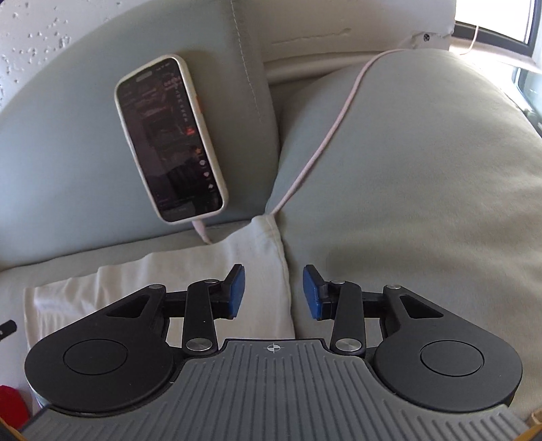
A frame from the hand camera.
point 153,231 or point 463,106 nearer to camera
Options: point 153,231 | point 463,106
point 463,106
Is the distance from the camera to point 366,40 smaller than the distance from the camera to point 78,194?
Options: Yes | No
No
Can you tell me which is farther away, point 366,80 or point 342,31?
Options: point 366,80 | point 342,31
point 342,31
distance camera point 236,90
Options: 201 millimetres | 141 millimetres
201 millimetres
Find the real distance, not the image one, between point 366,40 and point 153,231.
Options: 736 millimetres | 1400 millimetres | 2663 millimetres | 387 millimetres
387 millimetres
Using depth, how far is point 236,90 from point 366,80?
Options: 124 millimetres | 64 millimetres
124 millimetres
